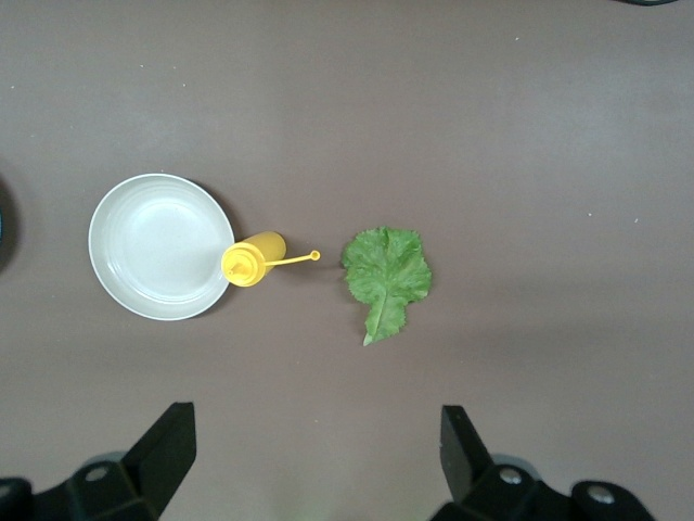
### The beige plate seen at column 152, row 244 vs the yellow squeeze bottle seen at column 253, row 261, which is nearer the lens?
the yellow squeeze bottle

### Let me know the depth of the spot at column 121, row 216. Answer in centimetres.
56.7 centimetres

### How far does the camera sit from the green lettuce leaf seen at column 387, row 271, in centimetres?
57.1 centimetres

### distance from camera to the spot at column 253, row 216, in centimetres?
57.5 centimetres

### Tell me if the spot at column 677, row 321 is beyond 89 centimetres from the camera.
no

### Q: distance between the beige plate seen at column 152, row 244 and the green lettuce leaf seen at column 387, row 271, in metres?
0.327 metres

